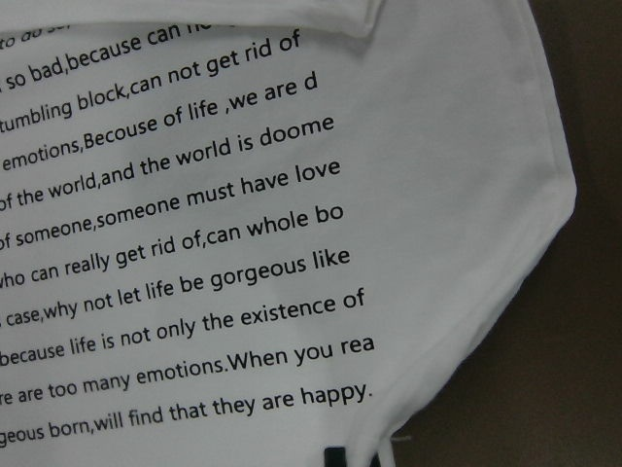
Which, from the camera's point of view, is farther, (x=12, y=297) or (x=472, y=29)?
(x=12, y=297)

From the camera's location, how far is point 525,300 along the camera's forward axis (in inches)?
8.19

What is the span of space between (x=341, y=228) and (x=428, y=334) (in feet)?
0.210

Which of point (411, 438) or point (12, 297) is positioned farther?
point (12, 297)

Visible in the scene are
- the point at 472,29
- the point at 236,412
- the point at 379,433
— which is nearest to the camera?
the point at 379,433

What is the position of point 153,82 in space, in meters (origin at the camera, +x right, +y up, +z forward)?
(-0.083, 0.078, 0.235)

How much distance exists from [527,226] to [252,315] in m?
0.137

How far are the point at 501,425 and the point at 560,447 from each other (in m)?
0.027

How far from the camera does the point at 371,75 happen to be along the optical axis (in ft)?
0.706

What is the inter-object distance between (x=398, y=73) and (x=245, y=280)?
0.411 ft

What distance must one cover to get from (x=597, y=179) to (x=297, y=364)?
16.3 centimetres

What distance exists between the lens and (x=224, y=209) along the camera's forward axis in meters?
0.229

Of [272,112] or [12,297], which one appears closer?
[272,112]

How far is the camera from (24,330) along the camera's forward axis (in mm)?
250

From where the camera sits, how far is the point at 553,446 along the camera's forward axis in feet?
0.675

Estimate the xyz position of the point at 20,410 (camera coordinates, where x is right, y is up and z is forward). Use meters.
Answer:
(-0.163, -0.100, 0.251)

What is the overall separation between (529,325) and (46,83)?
0.280 m

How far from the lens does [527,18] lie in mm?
202

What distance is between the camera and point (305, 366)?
0.727ft

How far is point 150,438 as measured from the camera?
0.236 m

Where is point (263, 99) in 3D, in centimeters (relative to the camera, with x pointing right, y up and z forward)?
(-2.4, 6.6, 22.5)

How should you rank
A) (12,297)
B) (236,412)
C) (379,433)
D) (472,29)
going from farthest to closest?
(12,297)
(236,412)
(472,29)
(379,433)

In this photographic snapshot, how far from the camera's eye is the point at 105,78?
0.240 m
